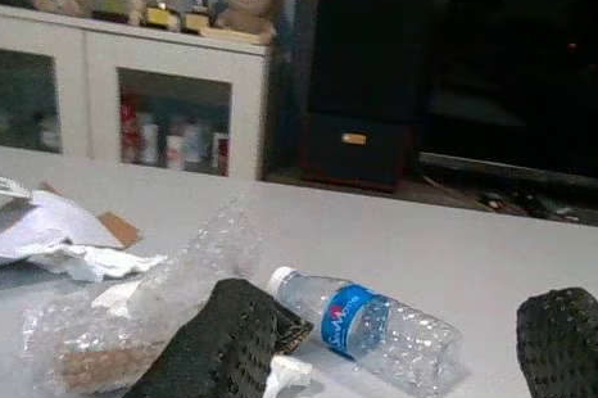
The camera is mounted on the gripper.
* **required jaw opening for the bottle at (397, 340):** 47 millimetres.
* **the bottle at (397, 340) real-world length:** 155 millimetres.
